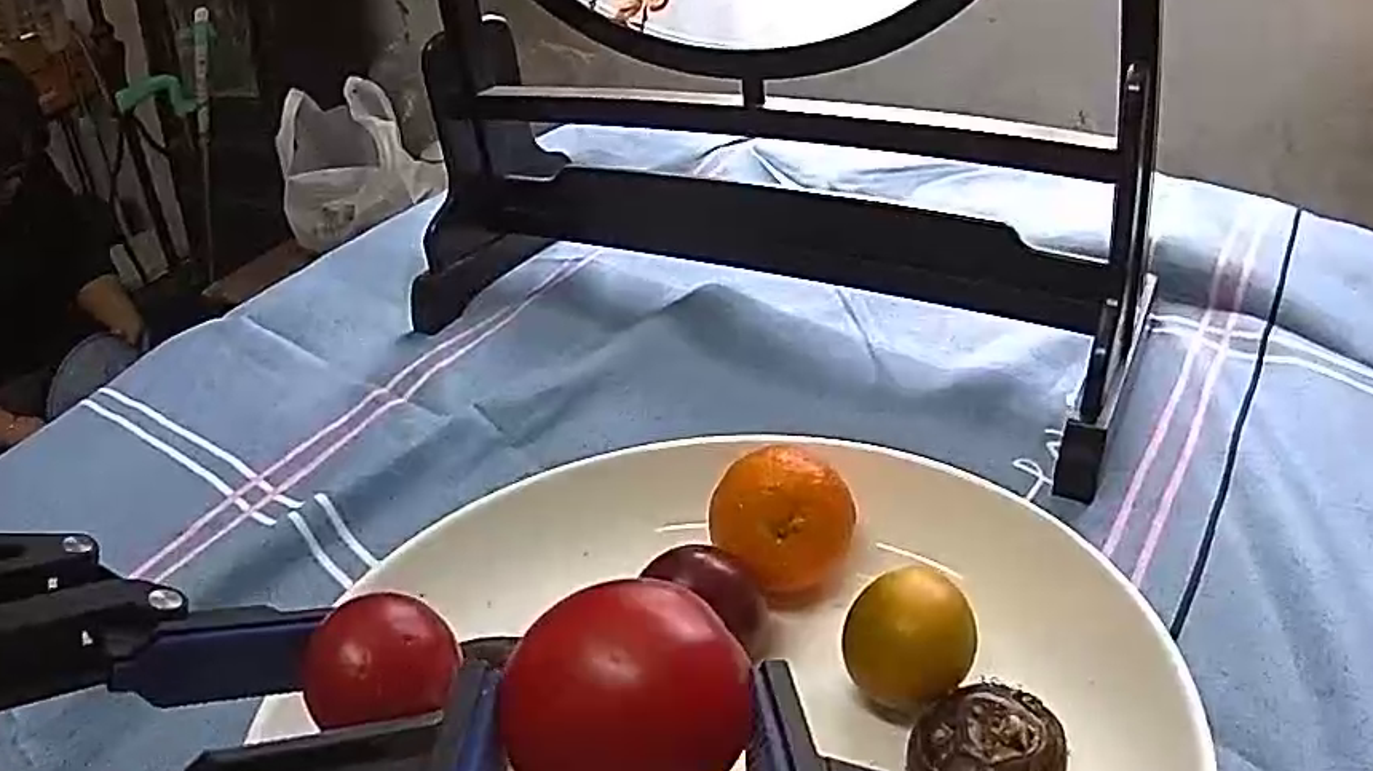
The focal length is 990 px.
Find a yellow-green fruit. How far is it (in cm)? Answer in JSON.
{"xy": [909, 634], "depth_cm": 25.0}
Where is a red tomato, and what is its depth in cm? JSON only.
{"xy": [385, 655], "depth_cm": 17.6}
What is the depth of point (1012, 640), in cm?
26.9
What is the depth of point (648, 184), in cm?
47.8
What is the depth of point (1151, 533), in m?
0.313
